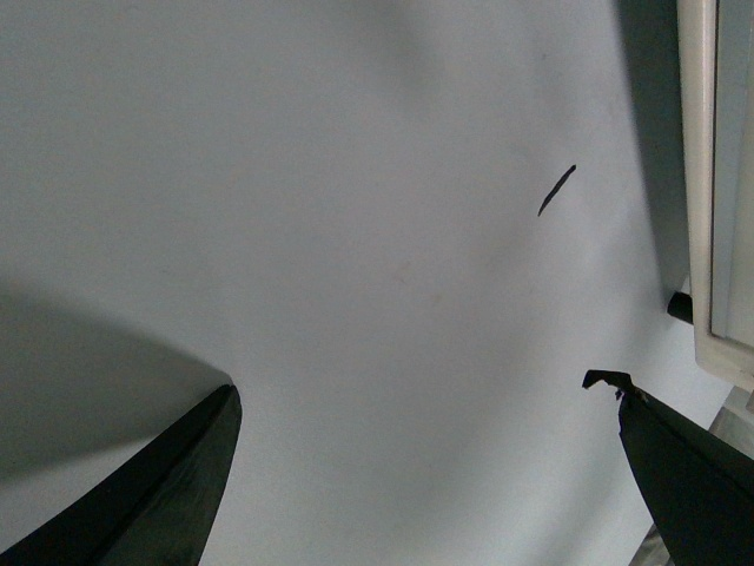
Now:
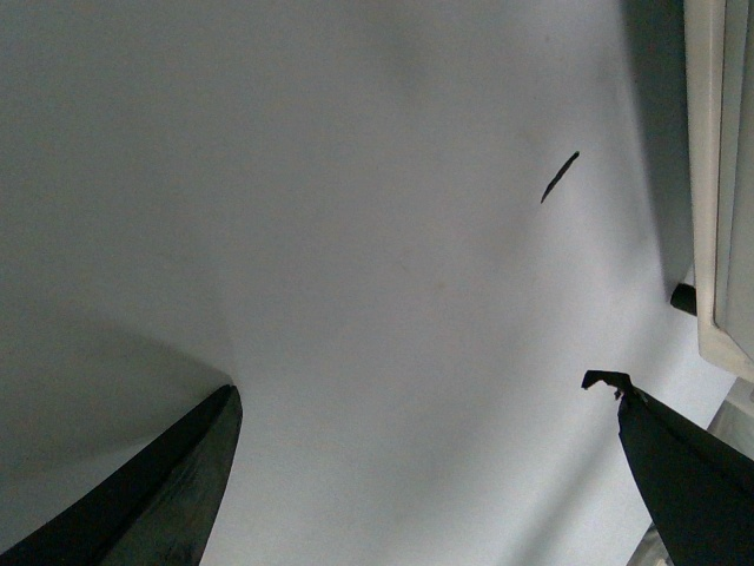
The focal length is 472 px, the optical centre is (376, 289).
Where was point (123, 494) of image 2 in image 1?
on the gripper
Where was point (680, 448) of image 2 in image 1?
on the gripper
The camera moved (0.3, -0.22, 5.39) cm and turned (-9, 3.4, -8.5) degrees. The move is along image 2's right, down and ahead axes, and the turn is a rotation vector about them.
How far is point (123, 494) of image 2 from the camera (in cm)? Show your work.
Same point in image 1: it moves with the camera, so can't triangulate
Depth: about 6.8 cm
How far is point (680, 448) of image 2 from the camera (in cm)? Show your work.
Same point in image 1: it moves with the camera, so can't triangulate
Depth: about 8.0 cm
